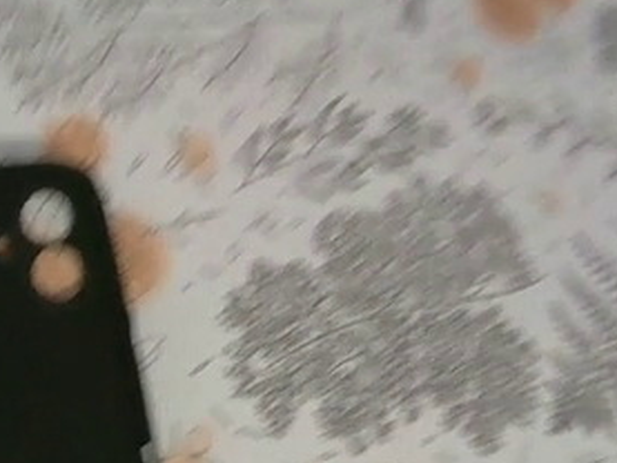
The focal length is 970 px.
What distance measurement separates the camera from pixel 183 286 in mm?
316

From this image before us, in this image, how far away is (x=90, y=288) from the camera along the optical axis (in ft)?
0.958

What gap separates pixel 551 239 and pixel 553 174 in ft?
0.101

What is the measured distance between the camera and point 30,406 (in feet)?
0.888

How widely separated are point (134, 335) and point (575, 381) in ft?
0.645

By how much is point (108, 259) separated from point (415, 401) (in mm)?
129

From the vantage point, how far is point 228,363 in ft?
1.042

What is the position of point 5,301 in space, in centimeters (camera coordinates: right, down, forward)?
(-8.9, 2.0, 27.5)

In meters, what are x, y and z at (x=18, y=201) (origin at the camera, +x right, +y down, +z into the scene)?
(-0.089, -0.009, 0.286)

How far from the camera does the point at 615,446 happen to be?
41.3 centimetres

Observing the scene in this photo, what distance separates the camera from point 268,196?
0.345 m

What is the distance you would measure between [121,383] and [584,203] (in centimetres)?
24.3

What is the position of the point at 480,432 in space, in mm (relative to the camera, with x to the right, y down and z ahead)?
(62, 74, 373)

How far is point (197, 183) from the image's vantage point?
329 millimetres

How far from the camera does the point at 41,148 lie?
29.8 centimetres

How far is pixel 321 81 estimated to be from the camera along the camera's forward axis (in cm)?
37.5

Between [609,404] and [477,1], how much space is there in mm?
182
